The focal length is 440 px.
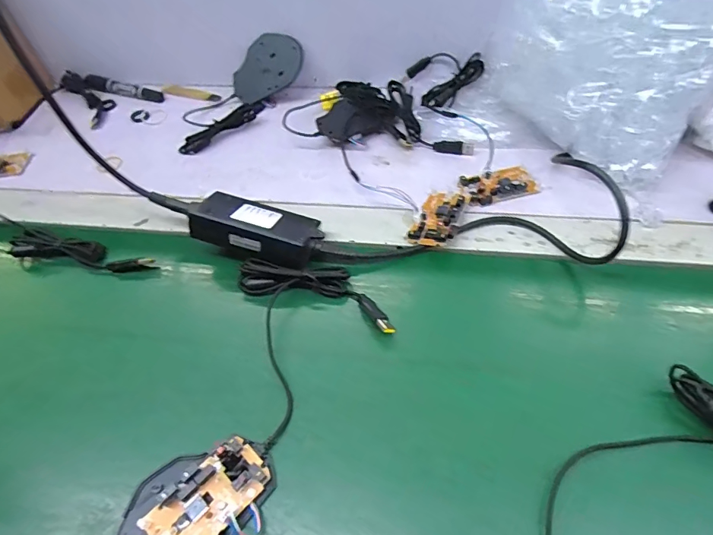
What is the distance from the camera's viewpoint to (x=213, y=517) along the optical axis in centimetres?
28.5

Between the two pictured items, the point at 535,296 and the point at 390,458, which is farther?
the point at 535,296

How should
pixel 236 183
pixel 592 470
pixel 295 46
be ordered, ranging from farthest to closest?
pixel 295 46, pixel 236 183, pixel 592 470

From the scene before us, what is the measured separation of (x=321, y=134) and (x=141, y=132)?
10.09 inches

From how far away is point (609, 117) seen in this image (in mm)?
412

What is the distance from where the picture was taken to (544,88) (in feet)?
1.458

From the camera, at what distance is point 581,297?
412 mm

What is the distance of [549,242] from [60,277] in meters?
0.492

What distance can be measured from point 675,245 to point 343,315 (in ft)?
1.019

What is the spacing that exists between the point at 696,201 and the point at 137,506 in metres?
0.551

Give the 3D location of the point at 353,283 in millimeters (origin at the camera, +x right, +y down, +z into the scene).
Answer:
(-3, 14, 406)

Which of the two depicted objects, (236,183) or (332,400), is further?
(236,183)

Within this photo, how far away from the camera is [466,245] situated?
0.417m

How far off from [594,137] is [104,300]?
1.649ft

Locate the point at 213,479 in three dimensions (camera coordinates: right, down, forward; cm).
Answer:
(-9.9, 14.7, 30.3)

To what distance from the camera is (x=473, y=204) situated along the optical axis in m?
0.450

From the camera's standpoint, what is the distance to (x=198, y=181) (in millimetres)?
530

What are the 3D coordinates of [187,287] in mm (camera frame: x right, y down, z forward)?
(-162, 19, 420)

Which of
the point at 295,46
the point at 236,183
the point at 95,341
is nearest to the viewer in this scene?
the point at 95,341

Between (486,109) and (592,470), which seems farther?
(486,109)

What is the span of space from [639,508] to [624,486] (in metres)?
0.014

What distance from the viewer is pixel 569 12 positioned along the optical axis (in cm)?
39.8

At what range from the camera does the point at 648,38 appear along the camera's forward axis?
36.4 centimetres
